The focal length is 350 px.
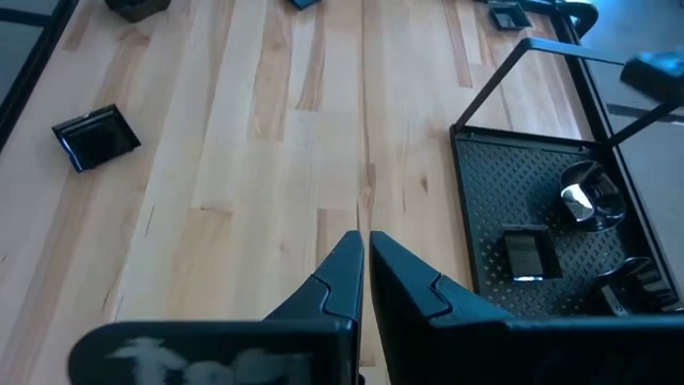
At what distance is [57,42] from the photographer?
1.335ft

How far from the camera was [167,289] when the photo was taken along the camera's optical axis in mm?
318

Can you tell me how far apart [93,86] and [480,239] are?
1.558 feet

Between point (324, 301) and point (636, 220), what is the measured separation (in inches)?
20.94

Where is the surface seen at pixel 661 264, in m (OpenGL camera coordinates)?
(0.382, -0.088, -0.411)

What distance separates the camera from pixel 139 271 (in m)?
0.32

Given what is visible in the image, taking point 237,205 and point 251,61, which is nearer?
point 237,205

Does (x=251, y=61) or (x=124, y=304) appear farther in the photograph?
(x=251, y=61)

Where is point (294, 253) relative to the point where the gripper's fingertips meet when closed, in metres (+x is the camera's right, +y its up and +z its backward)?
(-0.057, -0.045, -0.245)

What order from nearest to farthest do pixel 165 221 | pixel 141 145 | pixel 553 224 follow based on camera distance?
pixel 165 221, pixel 141 145, pixel 553 224

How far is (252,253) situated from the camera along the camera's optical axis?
1.137 feet

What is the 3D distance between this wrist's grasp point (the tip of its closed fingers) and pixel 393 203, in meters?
0.29

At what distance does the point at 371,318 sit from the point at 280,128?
23.5cm

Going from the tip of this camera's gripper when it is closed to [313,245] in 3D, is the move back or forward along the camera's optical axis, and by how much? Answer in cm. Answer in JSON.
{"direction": "forward", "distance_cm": 25.3}

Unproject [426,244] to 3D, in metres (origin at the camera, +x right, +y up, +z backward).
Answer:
(0.096, -0.059, -0.386)

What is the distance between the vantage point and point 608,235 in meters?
0.43

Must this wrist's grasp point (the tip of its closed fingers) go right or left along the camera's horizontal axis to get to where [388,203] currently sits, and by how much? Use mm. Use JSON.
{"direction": "right", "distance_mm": 44}

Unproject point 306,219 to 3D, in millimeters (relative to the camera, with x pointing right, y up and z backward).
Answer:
(-37, -31, -372)

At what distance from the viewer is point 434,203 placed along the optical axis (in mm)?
410

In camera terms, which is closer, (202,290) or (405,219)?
(202,290)

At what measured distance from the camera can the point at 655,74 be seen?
0.24 metres

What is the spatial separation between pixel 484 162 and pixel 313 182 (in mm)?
225

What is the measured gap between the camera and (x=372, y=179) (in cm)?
40.9

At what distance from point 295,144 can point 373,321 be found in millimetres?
212

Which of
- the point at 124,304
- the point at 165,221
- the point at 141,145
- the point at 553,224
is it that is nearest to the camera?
the point at 124,304

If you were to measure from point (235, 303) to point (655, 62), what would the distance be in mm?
383

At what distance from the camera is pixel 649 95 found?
0.816 ft
